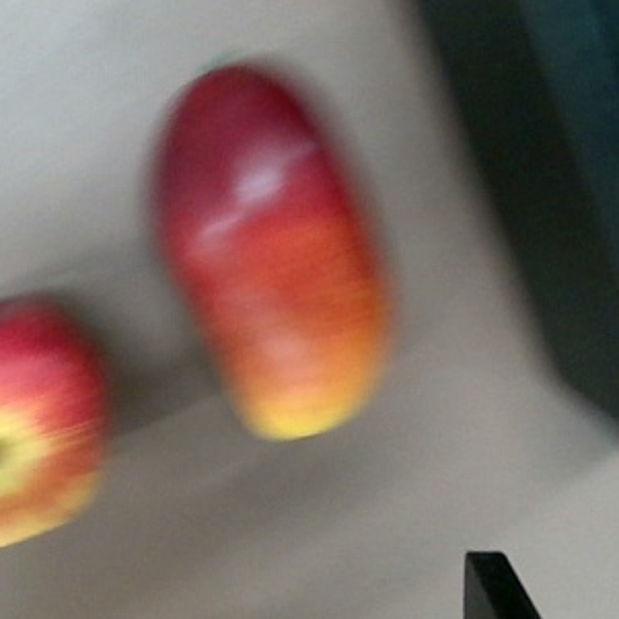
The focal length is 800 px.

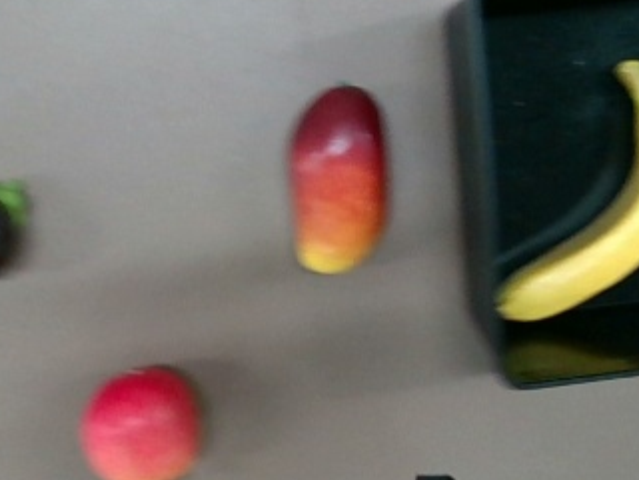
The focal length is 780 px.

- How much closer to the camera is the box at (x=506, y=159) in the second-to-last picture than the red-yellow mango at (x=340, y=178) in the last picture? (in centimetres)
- 21.9 cm.
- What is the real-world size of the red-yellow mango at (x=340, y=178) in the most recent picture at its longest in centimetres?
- ~12.0 cm.
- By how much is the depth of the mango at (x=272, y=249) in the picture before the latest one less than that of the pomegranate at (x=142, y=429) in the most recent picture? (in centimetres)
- 26.7 cm.
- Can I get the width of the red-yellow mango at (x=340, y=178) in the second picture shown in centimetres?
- ~6.3 cm.
